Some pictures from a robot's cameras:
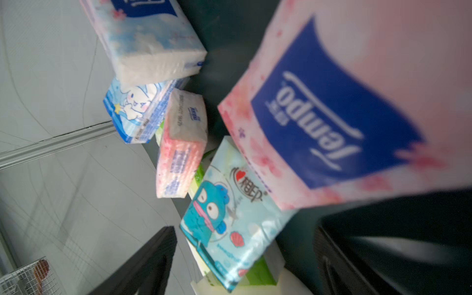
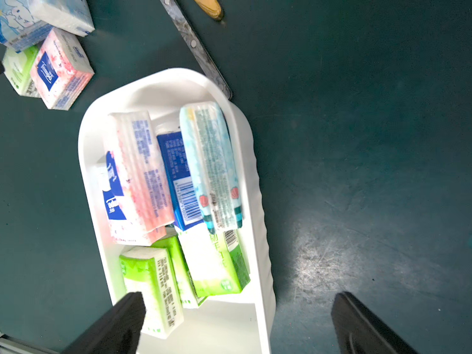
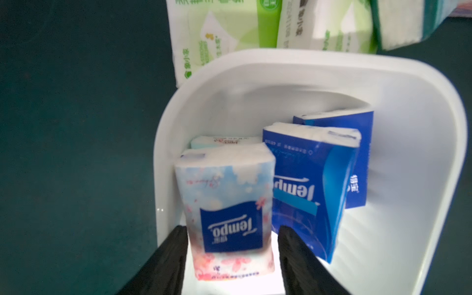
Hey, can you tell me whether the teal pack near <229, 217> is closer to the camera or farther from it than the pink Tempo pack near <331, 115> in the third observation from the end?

farther

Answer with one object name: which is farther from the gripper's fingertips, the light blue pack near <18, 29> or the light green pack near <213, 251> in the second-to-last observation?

the light blue pack

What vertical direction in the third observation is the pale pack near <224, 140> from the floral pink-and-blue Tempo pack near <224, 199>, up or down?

up

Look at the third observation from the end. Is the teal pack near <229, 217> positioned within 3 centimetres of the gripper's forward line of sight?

yes

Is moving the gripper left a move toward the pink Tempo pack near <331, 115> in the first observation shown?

no

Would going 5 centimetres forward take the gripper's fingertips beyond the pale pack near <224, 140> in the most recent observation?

yes

